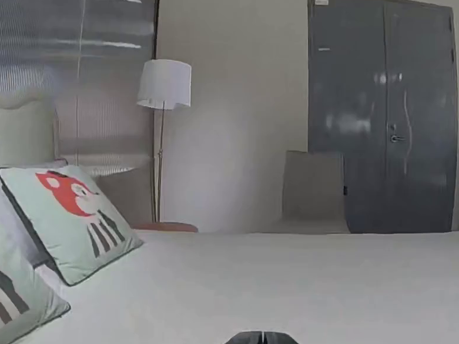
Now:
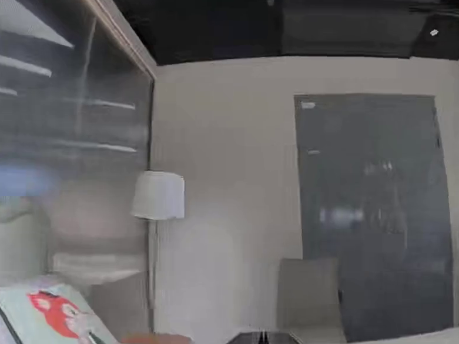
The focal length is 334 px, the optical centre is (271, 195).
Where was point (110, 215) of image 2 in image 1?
[116, 105]
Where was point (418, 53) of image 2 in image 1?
out of view
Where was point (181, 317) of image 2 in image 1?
[187, 205]
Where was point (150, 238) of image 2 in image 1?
[156, 129]
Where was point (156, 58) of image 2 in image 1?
out of view
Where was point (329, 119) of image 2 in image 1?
[343, 18]
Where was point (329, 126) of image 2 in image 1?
[343, 25]
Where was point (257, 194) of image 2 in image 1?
[265, 88]
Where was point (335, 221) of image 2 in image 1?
[341, 127]
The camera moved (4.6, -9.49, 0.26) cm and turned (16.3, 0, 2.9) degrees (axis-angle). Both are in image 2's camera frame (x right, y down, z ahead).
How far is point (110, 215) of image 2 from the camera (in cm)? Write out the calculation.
Match in image 1: (116, 105)
Lens distortion: too large to triangulate
Depth by eye ≈ 220.1 cm
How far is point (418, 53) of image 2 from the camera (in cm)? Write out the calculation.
Match in image 1: out of view, so can't triangulate
Depth by eye ≈ 317.0 cm
